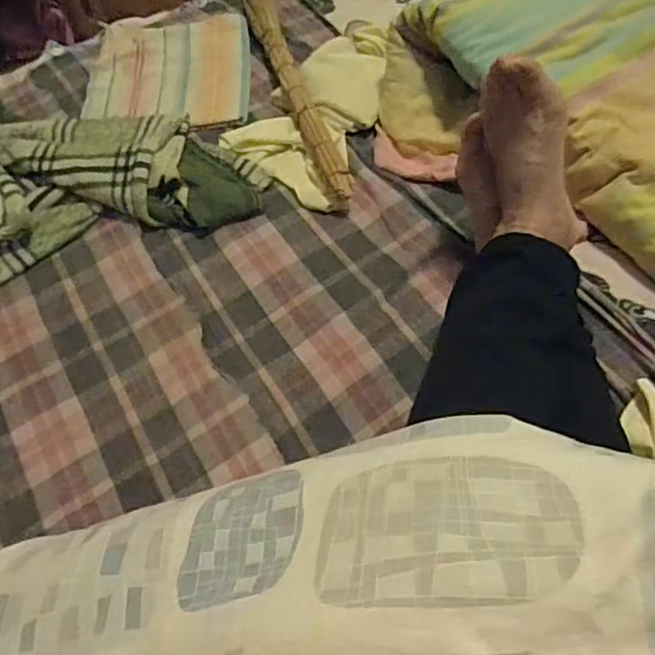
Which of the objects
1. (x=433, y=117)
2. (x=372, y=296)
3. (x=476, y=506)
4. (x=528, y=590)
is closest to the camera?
(x=528, y=590)

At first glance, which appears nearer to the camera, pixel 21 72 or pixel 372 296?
pixel 372 296

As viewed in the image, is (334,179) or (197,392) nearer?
(197,392)

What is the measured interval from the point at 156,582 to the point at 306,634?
5.48 inches

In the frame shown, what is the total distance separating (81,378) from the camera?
0.668m

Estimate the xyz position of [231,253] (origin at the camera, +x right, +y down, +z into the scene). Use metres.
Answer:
(-0.120, -0.092, 0.744)

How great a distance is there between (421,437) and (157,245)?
46.5cm

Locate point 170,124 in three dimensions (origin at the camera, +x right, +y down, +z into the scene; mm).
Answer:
(-220, -284, 837)

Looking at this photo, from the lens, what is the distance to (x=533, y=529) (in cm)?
36.5

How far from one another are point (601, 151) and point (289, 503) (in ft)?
1.752

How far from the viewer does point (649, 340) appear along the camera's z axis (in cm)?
62.6

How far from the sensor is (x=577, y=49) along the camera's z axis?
70.3cm

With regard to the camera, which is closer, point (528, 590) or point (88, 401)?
point (528, 590)

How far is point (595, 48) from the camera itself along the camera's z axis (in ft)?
2.291

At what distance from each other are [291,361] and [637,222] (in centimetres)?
41.4

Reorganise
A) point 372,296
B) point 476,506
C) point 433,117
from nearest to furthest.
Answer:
point 476,506 → point 372,296 → point 433,117

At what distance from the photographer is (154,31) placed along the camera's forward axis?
996 millimetres

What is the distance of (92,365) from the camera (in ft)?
2.220

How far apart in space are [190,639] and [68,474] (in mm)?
292

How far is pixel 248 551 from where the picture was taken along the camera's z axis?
1.359ft

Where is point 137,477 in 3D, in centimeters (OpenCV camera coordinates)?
(-19.0, 14.9, 59.6)

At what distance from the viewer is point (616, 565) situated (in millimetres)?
345

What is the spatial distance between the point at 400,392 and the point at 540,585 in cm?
29.3
